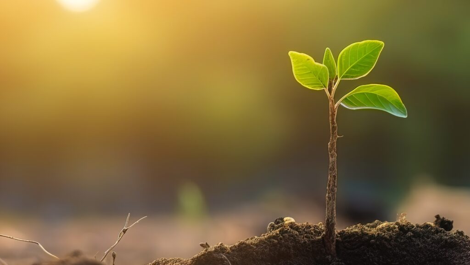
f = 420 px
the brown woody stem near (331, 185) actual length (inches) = 4.0
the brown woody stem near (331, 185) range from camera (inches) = 10.8
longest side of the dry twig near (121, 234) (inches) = 1.5
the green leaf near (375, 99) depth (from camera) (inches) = 10.8
